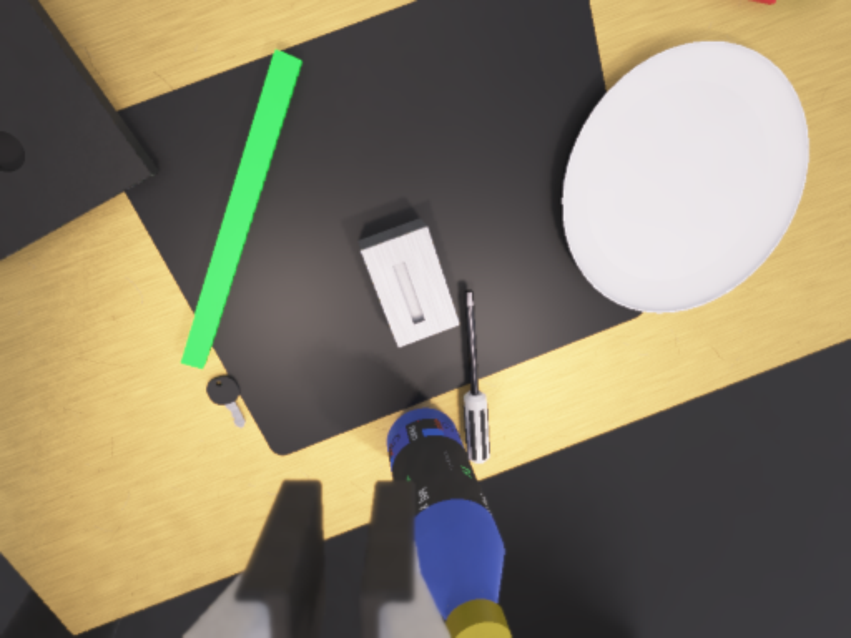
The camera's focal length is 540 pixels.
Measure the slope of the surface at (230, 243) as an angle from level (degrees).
0 deg

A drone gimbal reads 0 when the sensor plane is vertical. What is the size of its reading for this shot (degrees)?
67 deg

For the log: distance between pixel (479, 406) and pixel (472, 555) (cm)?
12.8cm

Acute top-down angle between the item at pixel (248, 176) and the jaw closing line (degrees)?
69 deg

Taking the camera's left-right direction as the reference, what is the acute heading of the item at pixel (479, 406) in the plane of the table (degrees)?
85 deg

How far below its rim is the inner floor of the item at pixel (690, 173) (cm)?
1.1cm

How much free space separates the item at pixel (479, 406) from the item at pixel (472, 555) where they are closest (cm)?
0.4cm

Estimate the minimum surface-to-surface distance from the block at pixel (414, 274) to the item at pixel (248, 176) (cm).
6.6cm

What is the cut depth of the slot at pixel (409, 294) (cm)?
0.6cm

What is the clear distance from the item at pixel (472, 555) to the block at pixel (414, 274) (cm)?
6.6cm

